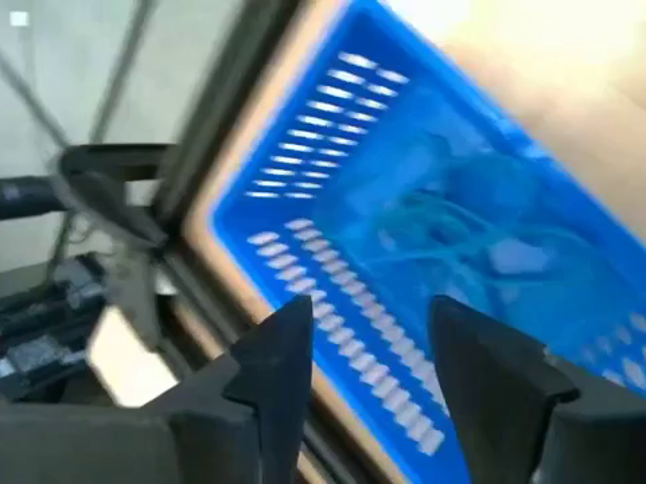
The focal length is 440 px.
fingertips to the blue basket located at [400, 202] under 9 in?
yes
